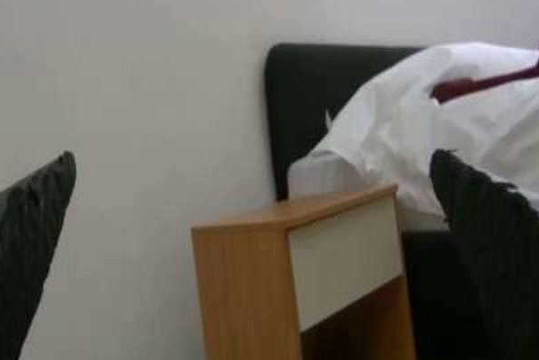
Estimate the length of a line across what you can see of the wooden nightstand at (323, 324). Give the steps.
True size ~ 47.0 cm
Edge pixels: (205, 339), (410, 314)
Size in pixels = sqrt((410 - 205)**2 + (339 - 314)**2) = 207 px
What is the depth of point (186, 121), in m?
1.28
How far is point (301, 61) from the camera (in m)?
1.52
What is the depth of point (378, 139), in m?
1.12
